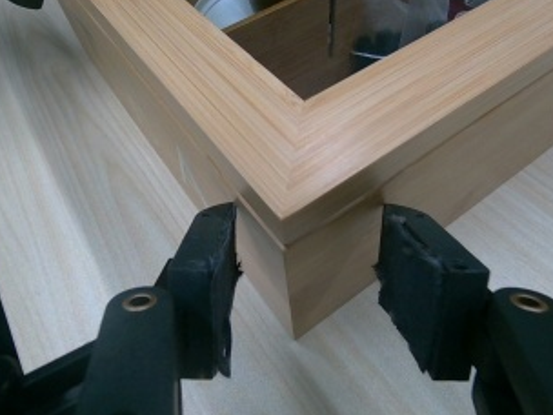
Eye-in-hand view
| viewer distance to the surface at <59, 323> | 16.0 cm |
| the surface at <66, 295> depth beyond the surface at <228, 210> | 7.6 cm |
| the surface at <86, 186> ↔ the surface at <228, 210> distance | 13.7 cm |
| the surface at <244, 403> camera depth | 13.9 cm |
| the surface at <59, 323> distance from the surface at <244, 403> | 8.3 cm |
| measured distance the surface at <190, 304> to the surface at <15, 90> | 24.8 cm |
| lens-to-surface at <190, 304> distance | 6.9 cm |
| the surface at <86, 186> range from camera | 19.8 cm |
